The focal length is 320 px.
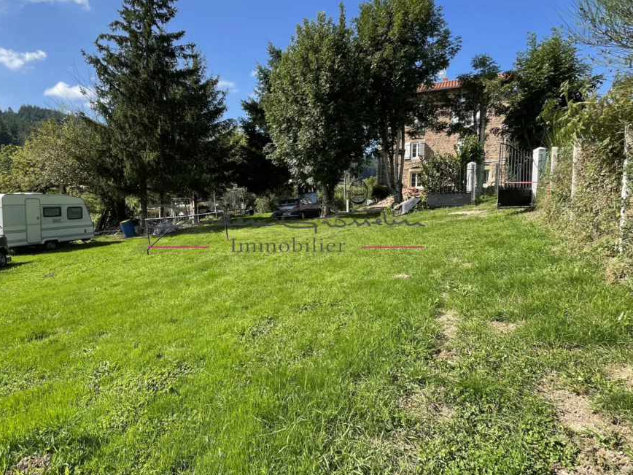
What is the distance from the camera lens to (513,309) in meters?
3.25

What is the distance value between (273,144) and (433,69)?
29.1 feet

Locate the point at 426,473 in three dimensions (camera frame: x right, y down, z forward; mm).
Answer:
(530, 1178, 1725)

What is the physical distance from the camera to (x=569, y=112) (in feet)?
15.1

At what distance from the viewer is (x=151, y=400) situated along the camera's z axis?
2.34 metres

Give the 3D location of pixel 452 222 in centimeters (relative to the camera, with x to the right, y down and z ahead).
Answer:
(353, -42, 903)

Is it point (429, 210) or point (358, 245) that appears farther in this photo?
point (429, 210)

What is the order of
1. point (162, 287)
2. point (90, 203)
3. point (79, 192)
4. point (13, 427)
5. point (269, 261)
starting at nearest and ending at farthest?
1. point (13, 427)
2. point (162, 287)
3. point (269, 261)
4. point (79, 192)
5. point (90, 203)

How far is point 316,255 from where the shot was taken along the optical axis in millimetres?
6968

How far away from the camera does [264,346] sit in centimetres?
308

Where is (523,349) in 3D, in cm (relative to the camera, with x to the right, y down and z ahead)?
(152, 83, 263)

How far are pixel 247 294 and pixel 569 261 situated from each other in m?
4.08

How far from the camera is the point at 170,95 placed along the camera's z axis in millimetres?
15656

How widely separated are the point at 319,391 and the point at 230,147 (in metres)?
22.5

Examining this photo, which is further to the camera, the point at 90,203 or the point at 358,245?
the point at 90,203

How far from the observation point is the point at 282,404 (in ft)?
7.31

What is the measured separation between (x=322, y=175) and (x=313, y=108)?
9.50 ft

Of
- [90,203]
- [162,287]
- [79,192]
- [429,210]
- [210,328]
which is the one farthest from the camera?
[90,203]

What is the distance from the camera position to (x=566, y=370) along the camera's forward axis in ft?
7.75

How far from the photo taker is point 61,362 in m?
3.04

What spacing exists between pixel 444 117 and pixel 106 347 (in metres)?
24.6

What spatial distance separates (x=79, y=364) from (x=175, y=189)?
1494 centimetres

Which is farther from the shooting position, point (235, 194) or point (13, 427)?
point (235, 194)
